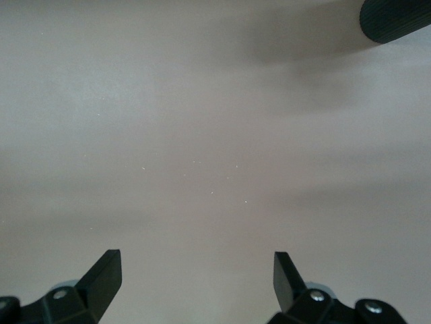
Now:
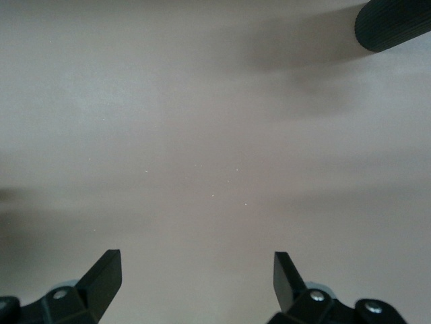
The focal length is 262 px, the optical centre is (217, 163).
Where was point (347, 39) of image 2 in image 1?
[351, 30]
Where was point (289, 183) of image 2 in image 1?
[291, 180]
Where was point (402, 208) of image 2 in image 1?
[406, 206]
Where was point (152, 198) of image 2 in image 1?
[150, 195]
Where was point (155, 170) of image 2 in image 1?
[153, 167]
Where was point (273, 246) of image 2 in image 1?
[274, 245]
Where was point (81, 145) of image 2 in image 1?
[76, 141]
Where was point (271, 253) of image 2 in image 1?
[271, 252]
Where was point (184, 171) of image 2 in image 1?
[183, 167]
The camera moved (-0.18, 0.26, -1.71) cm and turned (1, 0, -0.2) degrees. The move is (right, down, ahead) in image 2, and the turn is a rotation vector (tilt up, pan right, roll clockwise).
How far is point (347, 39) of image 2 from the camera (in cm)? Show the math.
Match in image 1: (351, 30)
Lens distortion: small
Without the rotation = (351, 30) rotated by (-1, 0, 0.2) degrees = (350, 36)
Shift in x = 350 − 347 = 3 px, too small to triangulate
Estimated depth ≈ 50.4 cm
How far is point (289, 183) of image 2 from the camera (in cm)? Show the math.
Match in image 1: (291, 180)
Lens distortion: small
Without the rotation = (291, 180) rotated by (-1, 0, 0.2) degrees = (291, 185)
Shift in x = 291 − 289 = 2 px, too small to triangulate
Estimated depth ≈ 56.4 cm
